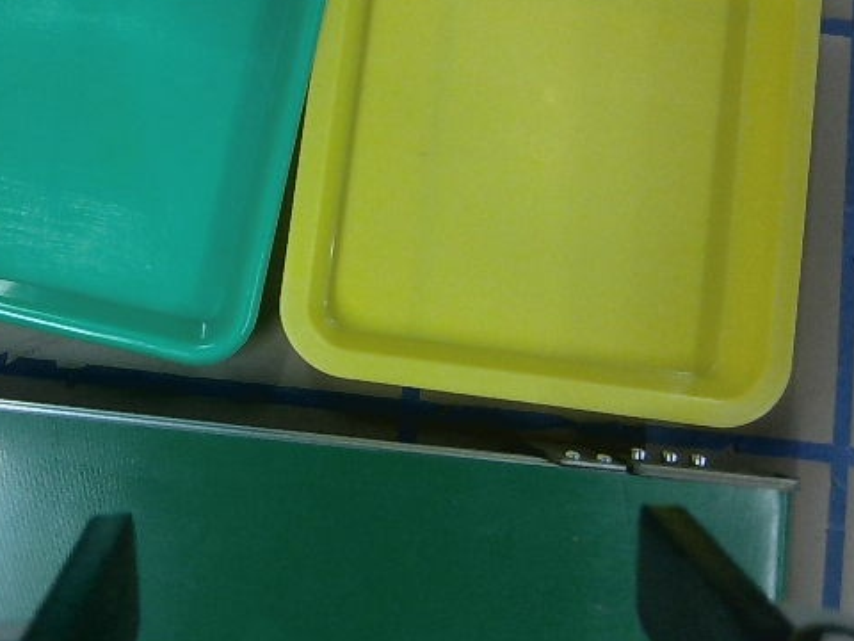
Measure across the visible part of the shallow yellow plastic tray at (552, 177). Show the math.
Physical size ~ 25.8 cm
Opposite edges: (315, 69), (810, 124)
Size in the image = sqrt((810 - 315)**2 + (124 - 69)**2) = 498 px
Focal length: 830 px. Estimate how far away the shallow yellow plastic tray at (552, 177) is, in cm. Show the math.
Depth = focal length * physical size / size in the image = 830 * 25.8 / 498 = 43.0 cm
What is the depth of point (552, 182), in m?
0.450
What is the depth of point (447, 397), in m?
0.440
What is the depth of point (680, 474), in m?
0.372
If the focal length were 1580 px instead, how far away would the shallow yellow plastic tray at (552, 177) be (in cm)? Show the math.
Depth = focal length * physical size / size in the image = 1580 * 25.8 / 498 = 81.9 cm
